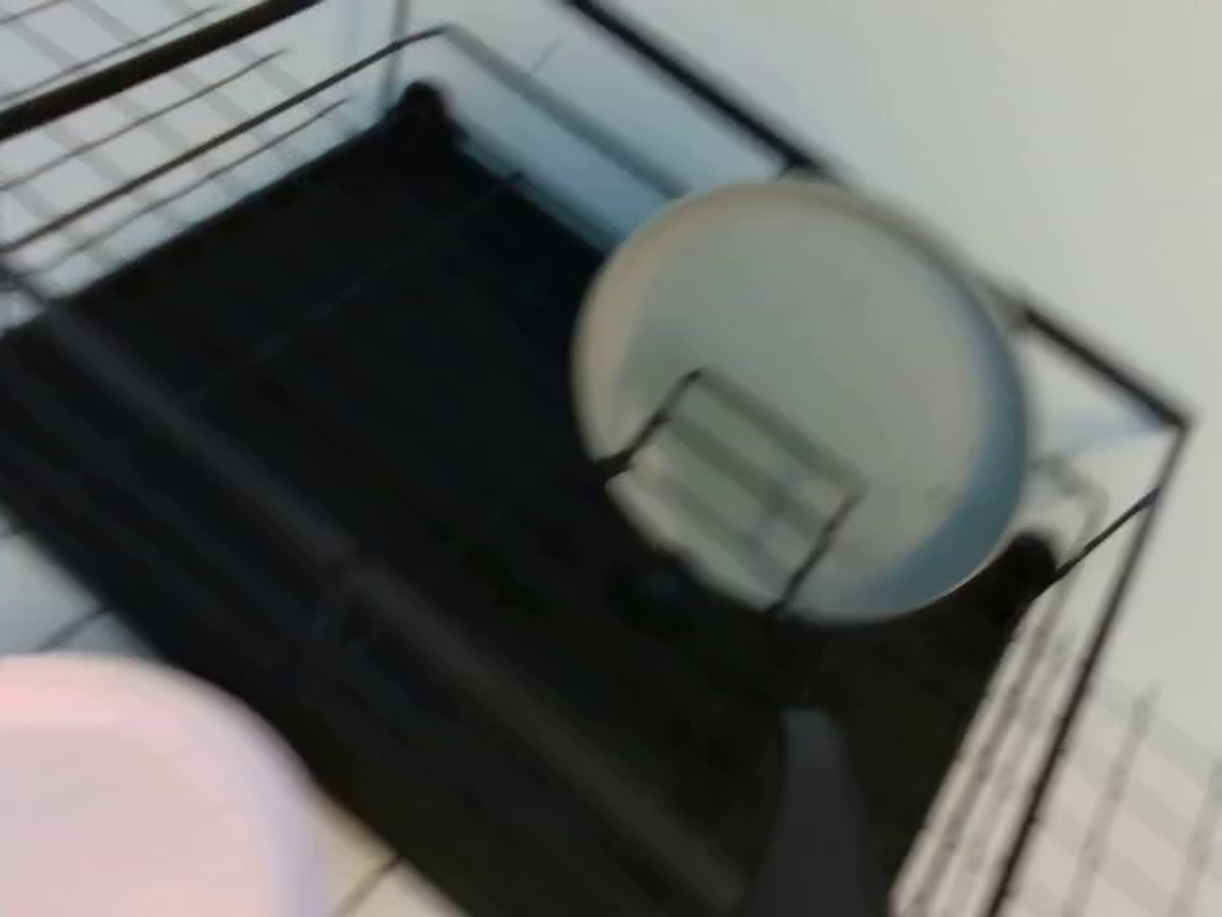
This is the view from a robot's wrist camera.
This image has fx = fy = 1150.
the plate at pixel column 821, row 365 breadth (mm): 200
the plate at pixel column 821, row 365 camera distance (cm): 51.2
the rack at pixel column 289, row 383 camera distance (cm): 50.0
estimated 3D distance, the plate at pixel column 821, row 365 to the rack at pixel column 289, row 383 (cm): 23.3
